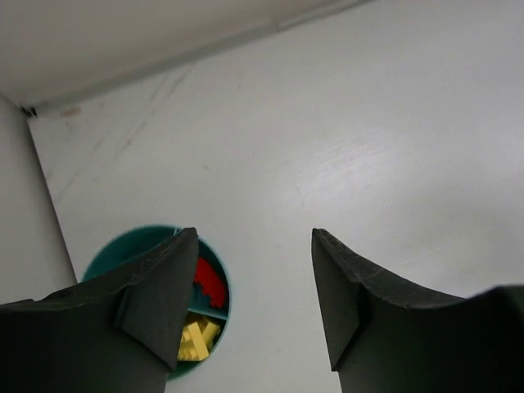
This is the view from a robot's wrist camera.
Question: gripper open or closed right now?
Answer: Open, nothing between the fingers.

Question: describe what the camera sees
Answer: Two black gripper fingers over a pale, mostly empty surface, with a teal bowl holding red and yellow pieces at the lower left.

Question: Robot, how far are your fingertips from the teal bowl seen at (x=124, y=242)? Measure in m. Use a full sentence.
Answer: Measured at the fingertips, my distance to the teal bowl seen at (x=124, y=242) is 0.243 m.

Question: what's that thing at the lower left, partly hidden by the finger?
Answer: It's a teal bowl with red and yellow pieces in it.

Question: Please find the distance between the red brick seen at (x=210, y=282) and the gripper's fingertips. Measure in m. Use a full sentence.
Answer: The red brick seen at (x=210, y=282) lies roughly 0.200 m from the fingertips.

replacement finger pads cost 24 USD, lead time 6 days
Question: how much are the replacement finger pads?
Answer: The replacement finger pads cost 24 USD.

